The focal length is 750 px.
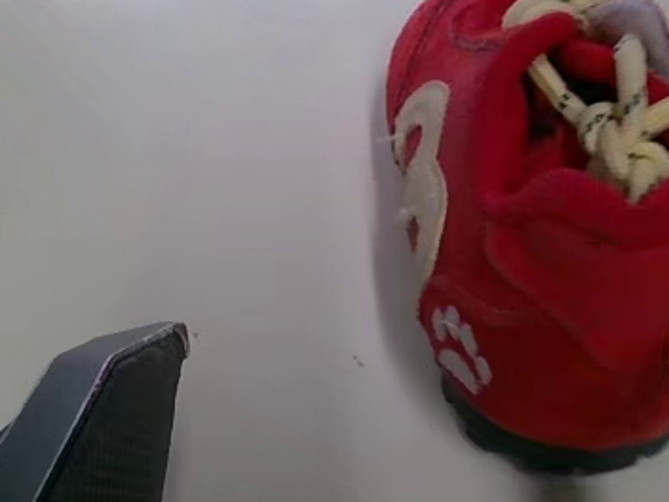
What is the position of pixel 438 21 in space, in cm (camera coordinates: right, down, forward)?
(2.1, -4.6, 15.6)

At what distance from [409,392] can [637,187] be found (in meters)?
0.06

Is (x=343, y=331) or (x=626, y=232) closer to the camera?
(x=626, y=232)

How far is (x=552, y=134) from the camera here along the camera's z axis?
11.6 centimetres

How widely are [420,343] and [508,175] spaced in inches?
1.81

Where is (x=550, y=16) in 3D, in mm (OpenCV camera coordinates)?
(35, -37, 122)

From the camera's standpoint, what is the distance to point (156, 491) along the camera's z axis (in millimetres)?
85

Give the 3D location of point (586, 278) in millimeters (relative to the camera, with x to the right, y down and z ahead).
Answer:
(35, 4, 103)

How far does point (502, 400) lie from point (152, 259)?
85 millimetres

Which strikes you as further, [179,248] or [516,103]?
[179,248]

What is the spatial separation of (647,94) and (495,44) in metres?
0.03

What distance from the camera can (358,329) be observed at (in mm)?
147

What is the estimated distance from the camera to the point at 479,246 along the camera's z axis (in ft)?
0.35

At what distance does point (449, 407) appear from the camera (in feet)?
0.44

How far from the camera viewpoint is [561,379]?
0.11m

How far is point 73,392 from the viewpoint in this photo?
0.07 m

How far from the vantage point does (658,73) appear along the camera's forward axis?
125mm

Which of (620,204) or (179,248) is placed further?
(179,248)

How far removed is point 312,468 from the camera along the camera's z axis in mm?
124

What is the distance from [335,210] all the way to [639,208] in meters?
0.08

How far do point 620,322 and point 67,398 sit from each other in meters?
0.07
